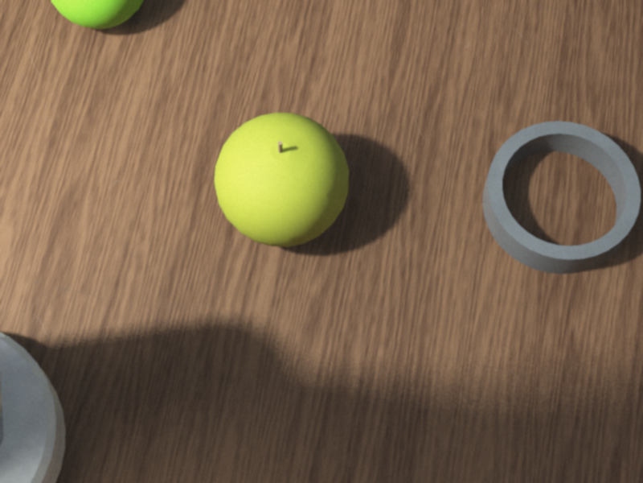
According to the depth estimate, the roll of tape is 737 mm from the camera.
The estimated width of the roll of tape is 92 mm.
